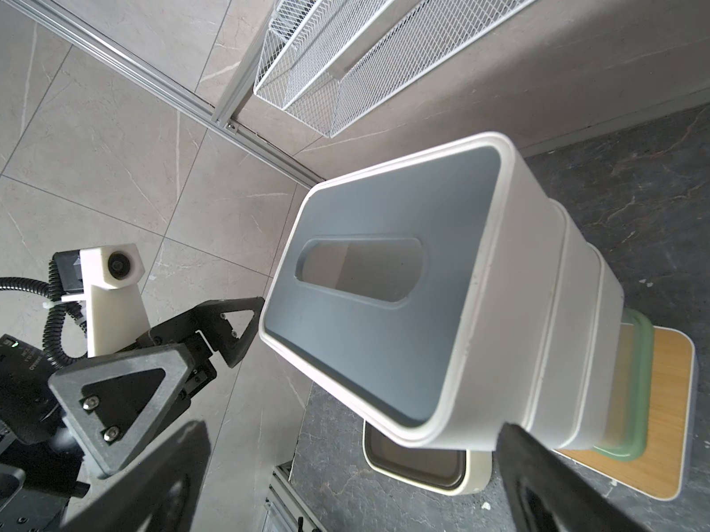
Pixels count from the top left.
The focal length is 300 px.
Hey, which is nearer the camera, point 578,447 or point 167,447?
Point 167,447
What's the z-distance of point 399,26 from the camera?
40.7 cm
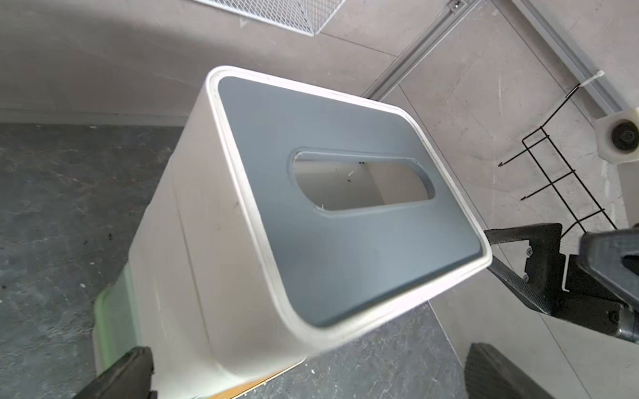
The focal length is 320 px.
Hey, which is nearer the camera, the grey-lidded box at 326,260 or point 388,154?
The grey-lidded box at 326,260
What's the z-distance of point 21,299 from the camera?
34.4 cm
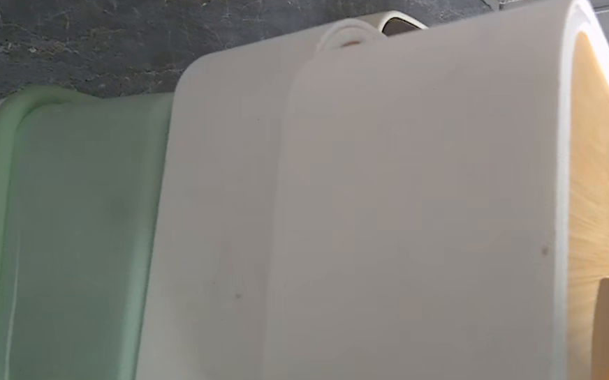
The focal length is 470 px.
Hey, which is nearer the camera, point 188,203 or point 559,19?
Point 559,19
What's the z-distance of point 163,117 from the camera?
15.4 cm
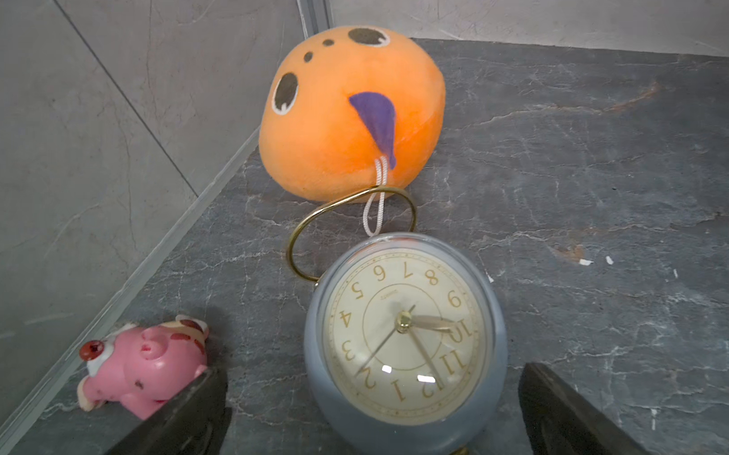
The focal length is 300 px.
Hey, which is nearer the camera, the blue-grey alarm clock at 404,358 or the pink toy pig at 147,372?
The blue-grey alarm clock
What's the z-distance of point 300,347 from the camera?
16.8 cm
